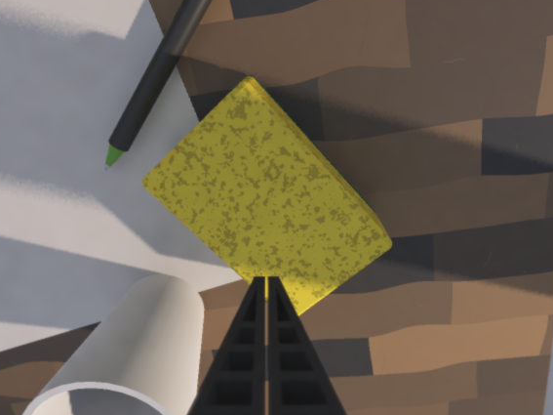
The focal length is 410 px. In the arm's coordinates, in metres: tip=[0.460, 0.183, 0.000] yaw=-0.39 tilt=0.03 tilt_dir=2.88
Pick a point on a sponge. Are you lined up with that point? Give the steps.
Sponge: pixel (268, 198)
Spot straight below the gripper: (269, 234)
Offset right in the image ≈ -0.001 m
Offset up in the image ≈ 0.017 m
Image right, in the arm's axes = (cos(yaw), sin(yaw)) = (cos(-0.39), sin(-0.39)) = (0.925, -0.380)
Image up, in the arm's axes = (-sin(yaw), cos(yaw)) = (0.380, 0.925)
Move = offset right × image right + offset up × image up = -0.001 × (0.925, -0.380) + 0.017 × (0.380, 0.925) = (0.006, 0.016) m
Target = tip + move = (0.460, 0.183) + (0.006, 0.016) = (0.466, 0.199) m
Distance to move = √(0.006² + 0.016²) = 0.017 m
Lined up (within 0.02 m)? 0.017 < 0.02, so yes
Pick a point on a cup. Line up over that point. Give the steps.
Cup: pixel (130, 362)
Spot straight below the gripper: (269, 234)
Offset right in the image ≈ -0.054 m
Offset up in the image ≈ -0.039 m
Image right, in the arm's axes = (cos(yaw), sin(yaw)) = (cos(-0.39), sin(-0.39)) = (0.925, -0.380)
Image up, in the arm's axes = (-sin(yaw), cos(yaw)) = (0.380, 0.925)
Move = offset right × image right + offset up × image up = -0.054 × (0.925, -0.380) + (-0.039) × (0.380, 0.925) = (-0.065, -0.016) m
Target = tip + move = (0.460, 0.183) + (-0.065, -0.016) = (0.395, 0.167) m
Distance to move = √((-0.065)² + (-0.016)²) = 0.067 m
Lined up before the move (within 0.02 m)? 0.067 ≥ 0.02, so no
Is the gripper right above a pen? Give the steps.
Pen: pixel (164, 62)
Spot straight below the gripper: (269, 234)
Offset right in the image ≈ -0.049 m
Offset up in the image ≈ 0.072 m
Image right, in the arm's axes = (cos(yaw), sin(yaw)) = (cos(-0.39), sin(-0.39)) = (0.925, -0.380)
Image up, in the arm's axes = (-sin(yaw), cos(yaw)) = (0.380, 0.925)
Move = offset right × image right + offset up × image up = -0.049 × (0.925, -0.380) + 0.072 × (0.380, 0.925) = (-0.018, 0.085) m
Target = tip + move = (0.460, 0.183) + (-0.018, 0.085) = (0.442, 0.268) m
Distance to move = √((-0.018)² + 0.085²) = 0.087 m
Lined up (within 0.02 m)? 0.087 ≥ 0.02, so no
